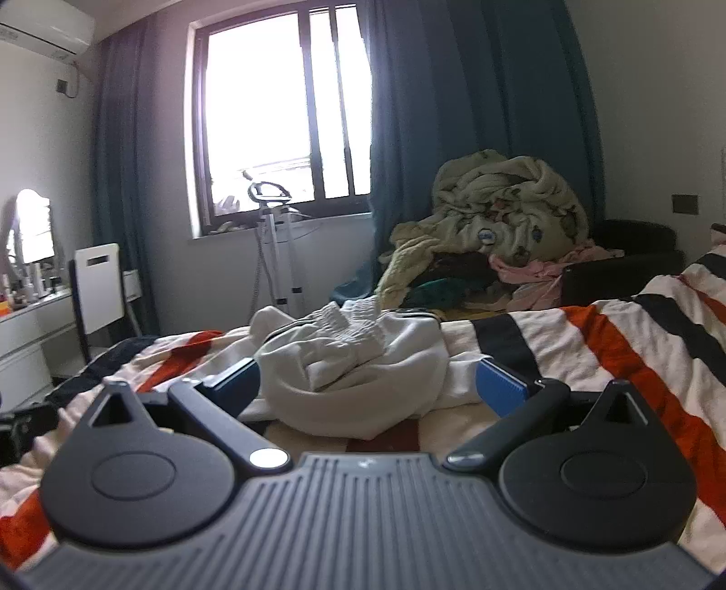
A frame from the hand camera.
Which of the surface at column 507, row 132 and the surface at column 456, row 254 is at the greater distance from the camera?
the surface at column 507, row 132

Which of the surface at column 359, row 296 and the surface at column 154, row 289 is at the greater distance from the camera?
the surface at column 154, row 289

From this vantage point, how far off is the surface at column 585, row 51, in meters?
about 1.39m

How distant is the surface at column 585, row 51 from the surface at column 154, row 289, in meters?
about 3.08m

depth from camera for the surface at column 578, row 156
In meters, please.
about 1.62m

